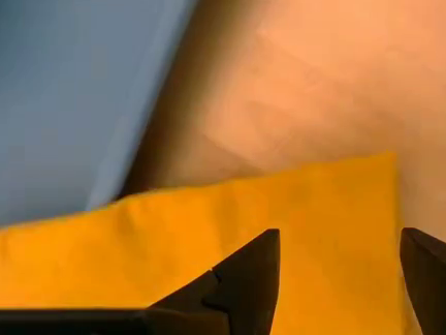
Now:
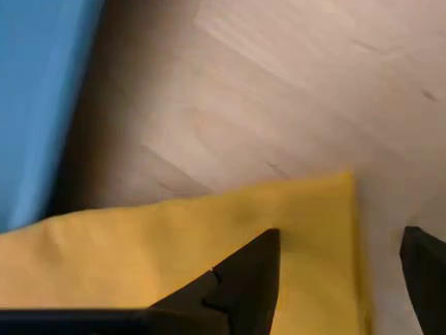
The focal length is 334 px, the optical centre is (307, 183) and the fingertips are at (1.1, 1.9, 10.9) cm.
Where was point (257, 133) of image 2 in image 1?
[306, 121]
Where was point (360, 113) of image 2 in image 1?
[393, 102]
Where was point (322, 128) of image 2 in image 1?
[362, 116]
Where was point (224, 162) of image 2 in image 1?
[276, 146]
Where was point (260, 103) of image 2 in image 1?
[309, 96]
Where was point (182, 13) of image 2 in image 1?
[247, 24]
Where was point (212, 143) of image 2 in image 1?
[265, 130]
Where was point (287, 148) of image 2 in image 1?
[333, 133]
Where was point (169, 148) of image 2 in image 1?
[227, 135]
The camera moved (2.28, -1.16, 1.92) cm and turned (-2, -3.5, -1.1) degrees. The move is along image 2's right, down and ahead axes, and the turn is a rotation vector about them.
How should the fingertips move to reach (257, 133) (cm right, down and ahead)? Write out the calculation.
In image 1: (306, 121)
Lens distortion: small
With the camera's turn undone = (306, 121) rotated by (2, 3.5, 1.1) degrees = (328, 109)
Parallax in x = 328 - 257 = 71 px
Pixels from centre = 328 - 307 = 21 px
Depth = (focal length · move right - pixels from centre · move ahead) / parallax = (334 · 2.28 - 21 · 1.92) / 71 = (761.52 - 40.32) / 71 = 721.2 / 71 = 10.2 cm
Right of the camera = (x - centre x) · depth / focal length = (257 - 307) · 10.2 / 334 = -1.5 cm
Down from the camera = (y - centre y) · depth / focal length = (133 - 183) · 10.2 / 334 = -1.5 cm
Offset = (right, down, depth) - fingertips = (-1.5, -1.5, 10.2) - (1.1, 1.9, 10.9) = (-2.6, -3.4, -0.7) cm
Would closing now pinch that exact spot? no
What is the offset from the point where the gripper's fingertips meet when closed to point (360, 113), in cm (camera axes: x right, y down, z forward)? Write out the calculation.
In image 1: (393, 102)
Lens distortion: small
With the camera's turn undone = (393, 102) rotated by (2, 3.5, 1.1) degrees = (418, 90)
Parallax in x = 418 - 360 = 58 px
Pixels from centre = 418 - 307 = 111 px
Depth = (focal length · move right - pixels from centre · move ahead) / parallax = (334 · 2.28 - 111 · 1.92) / 58 = (761.52 - 213.12) / 58 = 548.4 / 58 = 9.5 cm
Right of the camera = (x - centre x) · depth / focal length = (360 - 307) · 9.5 / 334 = 1.5 cm
Down from the camera = (y - centre y) · depth / focal length = (113 - 183) · 9.5 / 334 = -2.0 cm
Offset = (right, down, depth) - fingertips = (1.5, -2.0, 9.5) - (1.1, 1.9, 10.9) = (0.4, -3.9, -1.4) cm
Would closing now pinch that exact spot? no
